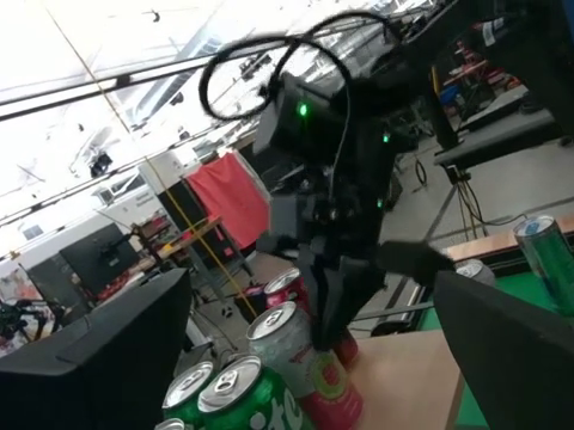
[INFO] estimated 3D distance, the surface at (x=124, y=277) to the surface at (x=505, y=309) (millimeters): 3439
[INFO] the surface at (x=96, y=233) range from camera (millimeters): 3101
[INFO] larger camera distance the surface at (x=443, y=129) or the surface at (x=124, y=277): surface at (x=124, y=277)
[INFO] the surface at (x=421, y=74) vs the surface at (x=127, y=255) nearer: surface at (x=421, y=74)
[INFO] the surface at (x=240, y=389) camera range (millimeters): 271
[INFO] the surface at (x=505, y=309) z distance from camera (millimeters): 80
[INFO] true distance the surface at (x=127, y=255) to the surface at (x=240, y=389) (millimeters): 3291
